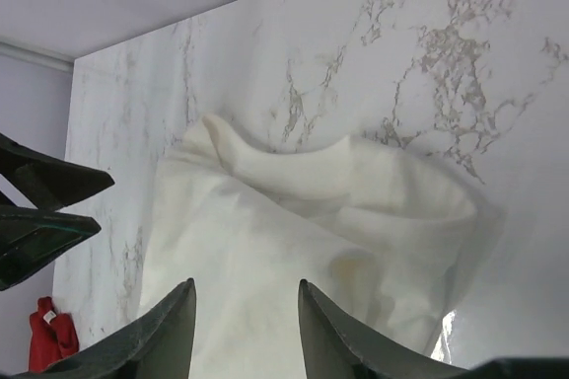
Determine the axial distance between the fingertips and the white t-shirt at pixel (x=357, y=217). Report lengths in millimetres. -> Roughly 60 millimetres
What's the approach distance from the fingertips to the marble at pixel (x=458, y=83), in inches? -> Roughly 3.1 inches
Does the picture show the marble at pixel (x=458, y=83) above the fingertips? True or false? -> True
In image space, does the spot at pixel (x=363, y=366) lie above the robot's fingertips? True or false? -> False
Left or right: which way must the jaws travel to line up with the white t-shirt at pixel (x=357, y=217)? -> Right
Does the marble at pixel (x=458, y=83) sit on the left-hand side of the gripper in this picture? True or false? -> False
